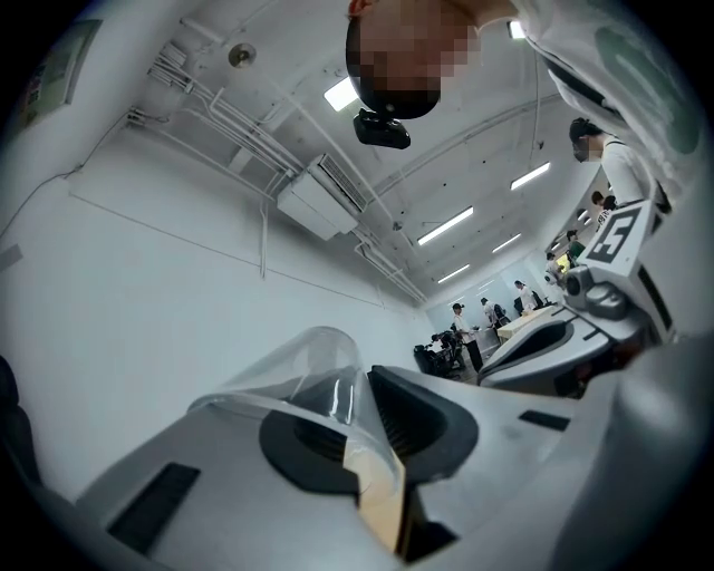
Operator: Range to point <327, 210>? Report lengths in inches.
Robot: 76 in
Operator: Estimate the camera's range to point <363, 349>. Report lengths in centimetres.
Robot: 211 cm
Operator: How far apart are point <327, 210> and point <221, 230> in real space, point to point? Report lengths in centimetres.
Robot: 118 cm
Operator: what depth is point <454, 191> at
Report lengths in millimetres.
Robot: 3107 mm
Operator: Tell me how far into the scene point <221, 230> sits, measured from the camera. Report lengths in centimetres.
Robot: 117 cm
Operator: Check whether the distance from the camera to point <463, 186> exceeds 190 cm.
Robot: yes
